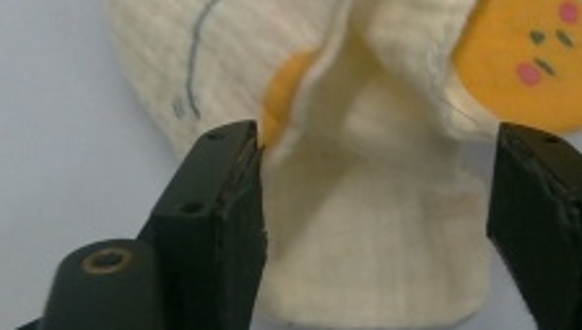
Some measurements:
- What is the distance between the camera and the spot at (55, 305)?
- 6.7 centimetres from the camera.
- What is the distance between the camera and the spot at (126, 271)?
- 7.3 centimetres from the camera.
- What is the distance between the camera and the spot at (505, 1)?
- 9.7 centimetres from the camera.
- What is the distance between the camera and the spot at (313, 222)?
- 14.8 centimetres from the camera.
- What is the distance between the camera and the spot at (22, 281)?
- 15.2 centimetres from the camera.
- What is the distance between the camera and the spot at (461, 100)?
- 9.6 centimetres from the camera.
